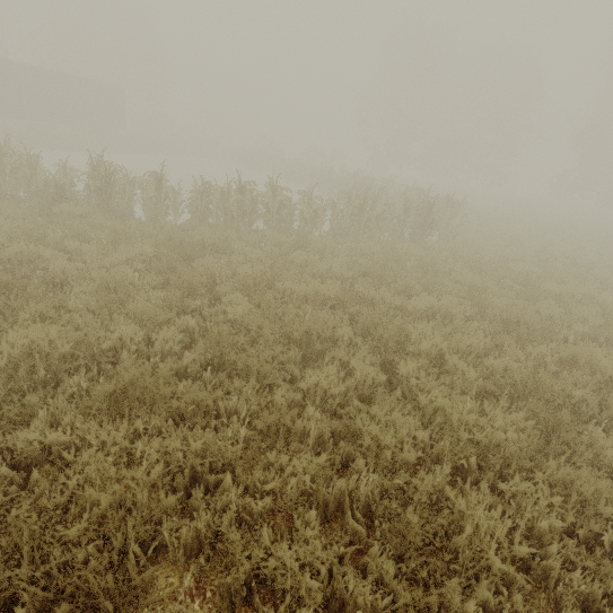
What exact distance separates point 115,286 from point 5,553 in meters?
4.44

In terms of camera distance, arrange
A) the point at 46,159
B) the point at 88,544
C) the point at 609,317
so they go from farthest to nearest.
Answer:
the point at 46,159
the point at 609,317
the point at 88,544

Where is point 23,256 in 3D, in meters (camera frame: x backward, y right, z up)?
(-6.63, -5.19, 0.92)

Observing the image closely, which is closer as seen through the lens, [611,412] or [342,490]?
[342,490]

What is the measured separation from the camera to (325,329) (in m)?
5.36

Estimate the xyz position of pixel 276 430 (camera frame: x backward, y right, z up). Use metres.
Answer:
(-4.07, -0.33, -1.36)

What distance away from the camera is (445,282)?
870 centimetres

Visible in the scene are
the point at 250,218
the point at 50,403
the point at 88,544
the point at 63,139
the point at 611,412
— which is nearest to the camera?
the point at 88,544

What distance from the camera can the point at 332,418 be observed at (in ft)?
14.7

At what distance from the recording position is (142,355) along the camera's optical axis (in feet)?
15.5

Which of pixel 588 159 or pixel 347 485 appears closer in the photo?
pixel 347 485

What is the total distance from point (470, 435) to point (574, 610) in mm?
1365

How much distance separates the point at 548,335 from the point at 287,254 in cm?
589

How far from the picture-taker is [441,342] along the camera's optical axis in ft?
17.6

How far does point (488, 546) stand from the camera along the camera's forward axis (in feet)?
9.44

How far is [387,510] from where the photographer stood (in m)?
3.13

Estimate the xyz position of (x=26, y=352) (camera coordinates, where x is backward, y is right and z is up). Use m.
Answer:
(-3.94, -3.00, -0.49)

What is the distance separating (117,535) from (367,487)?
1.93 meters

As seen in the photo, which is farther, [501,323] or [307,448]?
[501,323]
